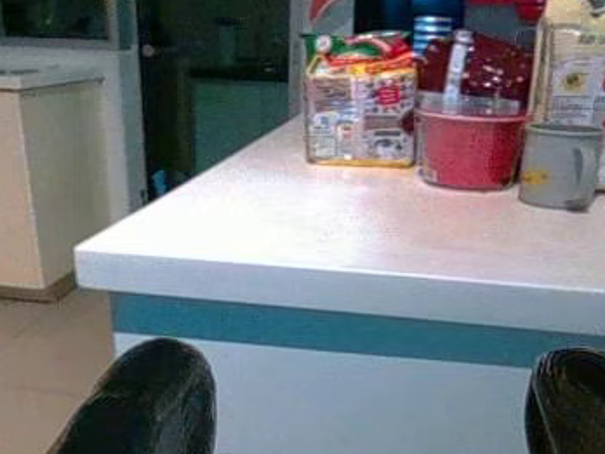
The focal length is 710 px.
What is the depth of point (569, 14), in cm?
77.6
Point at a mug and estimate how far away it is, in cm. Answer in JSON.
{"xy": [562, 159], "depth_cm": 72.2}
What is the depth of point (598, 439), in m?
0.08
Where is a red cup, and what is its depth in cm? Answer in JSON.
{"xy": [465, 150], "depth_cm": 79.2}
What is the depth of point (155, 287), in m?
0.56
